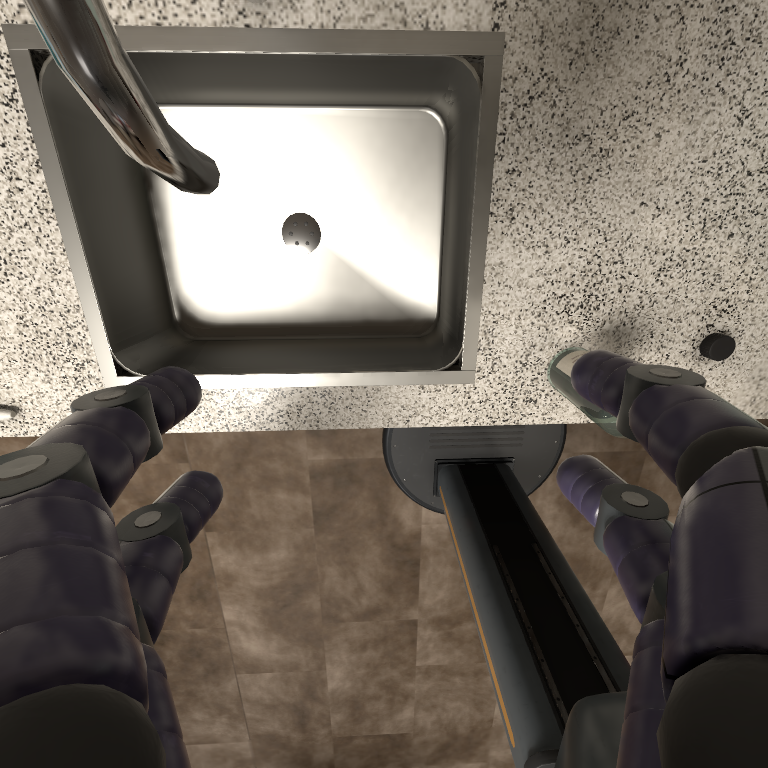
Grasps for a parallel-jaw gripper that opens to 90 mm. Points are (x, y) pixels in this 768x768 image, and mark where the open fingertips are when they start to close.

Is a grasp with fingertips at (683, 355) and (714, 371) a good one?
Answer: No

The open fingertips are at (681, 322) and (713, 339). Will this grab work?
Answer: No

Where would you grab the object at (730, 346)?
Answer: [[700, 365], [726, 325]]

